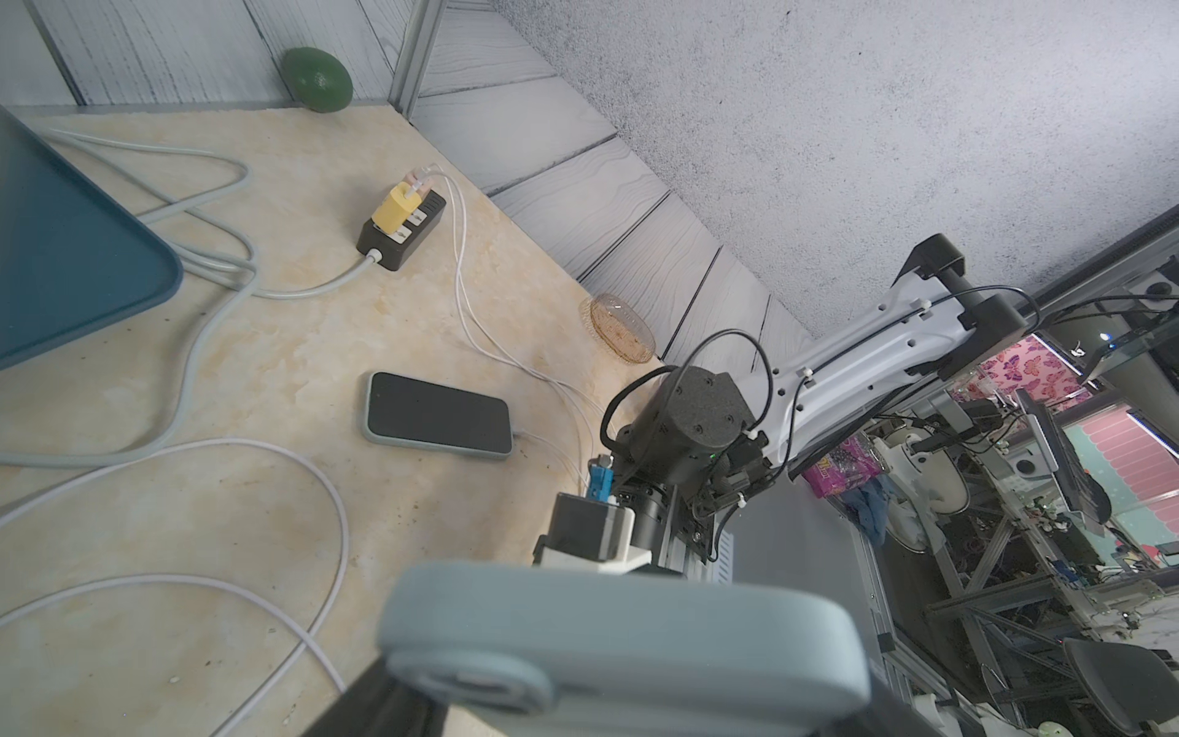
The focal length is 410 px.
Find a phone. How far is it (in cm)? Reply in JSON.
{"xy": [424, 416], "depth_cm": 40.6}
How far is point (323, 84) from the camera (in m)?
0.519
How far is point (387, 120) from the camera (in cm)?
64.0
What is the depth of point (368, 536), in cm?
32.8
